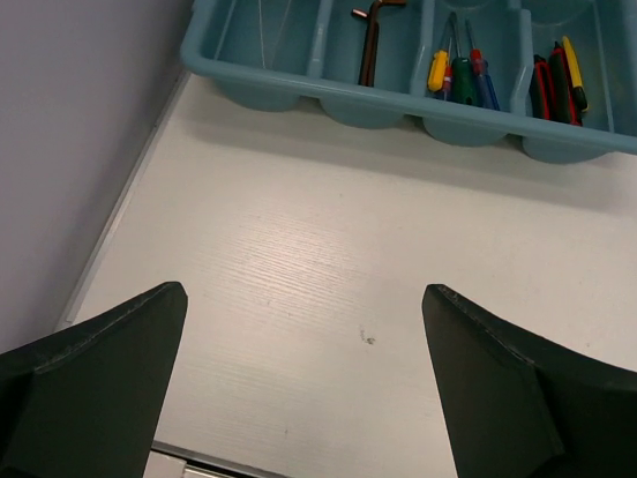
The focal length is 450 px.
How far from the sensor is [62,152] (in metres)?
0.42

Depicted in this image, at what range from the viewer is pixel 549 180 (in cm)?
54.0

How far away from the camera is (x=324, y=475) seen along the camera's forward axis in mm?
401

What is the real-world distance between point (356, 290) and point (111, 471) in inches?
14.95

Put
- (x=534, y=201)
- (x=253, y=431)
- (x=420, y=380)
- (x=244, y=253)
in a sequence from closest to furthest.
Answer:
(x=253, y=431) < (x=420, y=380) < (x=244, y=253) < (x=534, y=201)

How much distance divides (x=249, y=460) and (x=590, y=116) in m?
0.55

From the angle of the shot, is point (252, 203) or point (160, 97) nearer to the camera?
point (252, 203)

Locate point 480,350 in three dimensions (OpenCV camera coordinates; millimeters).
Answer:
(36, 24, 98)

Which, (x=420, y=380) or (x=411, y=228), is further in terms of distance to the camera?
(x=411, y=228)

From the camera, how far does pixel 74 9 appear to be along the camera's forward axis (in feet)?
1.27

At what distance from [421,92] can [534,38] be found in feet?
0.78

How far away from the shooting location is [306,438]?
16.20 inches

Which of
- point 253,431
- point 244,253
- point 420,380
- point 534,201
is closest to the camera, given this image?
point 253,431

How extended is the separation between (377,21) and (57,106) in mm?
401

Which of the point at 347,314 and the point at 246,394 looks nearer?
the point at 246,394

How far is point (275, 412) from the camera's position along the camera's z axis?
41.8 centimetres

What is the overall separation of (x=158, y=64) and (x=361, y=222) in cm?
31.8

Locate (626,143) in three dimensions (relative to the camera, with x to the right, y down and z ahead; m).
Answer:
(0.315, -0.097, 0.456)

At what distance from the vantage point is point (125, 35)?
0.47 m

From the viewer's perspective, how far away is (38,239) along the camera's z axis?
41.8 centimetres

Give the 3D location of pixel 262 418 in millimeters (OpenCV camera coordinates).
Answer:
(-52, 166, 415)

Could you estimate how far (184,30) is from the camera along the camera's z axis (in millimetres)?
593

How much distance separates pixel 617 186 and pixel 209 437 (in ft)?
1.78
